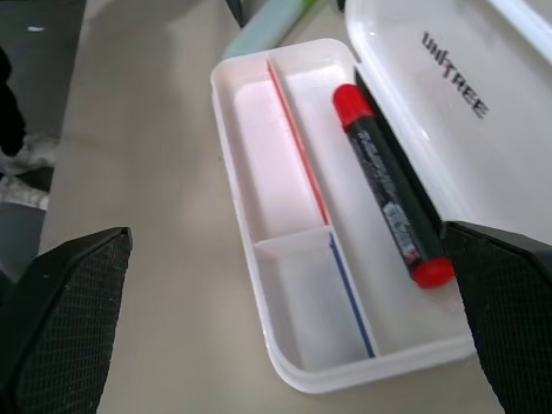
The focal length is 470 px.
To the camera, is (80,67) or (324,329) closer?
(324,329)

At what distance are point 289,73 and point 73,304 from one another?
0.798ft

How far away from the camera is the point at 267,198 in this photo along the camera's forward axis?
0.233 m

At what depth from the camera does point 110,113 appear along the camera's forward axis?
11.27 inches

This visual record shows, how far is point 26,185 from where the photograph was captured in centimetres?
112.6

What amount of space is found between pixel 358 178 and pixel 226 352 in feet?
0.352

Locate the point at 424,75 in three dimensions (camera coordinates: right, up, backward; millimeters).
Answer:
(65, 57, -204)

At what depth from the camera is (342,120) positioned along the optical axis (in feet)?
0.786

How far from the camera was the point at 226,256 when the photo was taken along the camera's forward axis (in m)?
0.214

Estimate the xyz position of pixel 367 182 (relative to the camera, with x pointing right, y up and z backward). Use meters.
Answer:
(0.045, 0.012, -0.233)

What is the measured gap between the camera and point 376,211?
222mm

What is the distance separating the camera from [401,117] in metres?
0.228

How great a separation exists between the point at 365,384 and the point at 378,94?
14.3cm

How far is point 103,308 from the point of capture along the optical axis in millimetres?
80

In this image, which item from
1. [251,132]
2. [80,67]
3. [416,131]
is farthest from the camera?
[80,67]

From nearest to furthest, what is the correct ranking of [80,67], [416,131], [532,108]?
[532,108]
[416,131]
[80,67]

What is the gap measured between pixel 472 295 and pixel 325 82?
209 mm

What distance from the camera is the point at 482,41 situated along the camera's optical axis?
158mm

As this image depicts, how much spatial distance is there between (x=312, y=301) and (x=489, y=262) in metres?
0.116

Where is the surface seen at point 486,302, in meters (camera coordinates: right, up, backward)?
(0.038, -0.017, -0.086)

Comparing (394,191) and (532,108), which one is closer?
(532,108)

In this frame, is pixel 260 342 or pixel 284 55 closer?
pixel 260 342
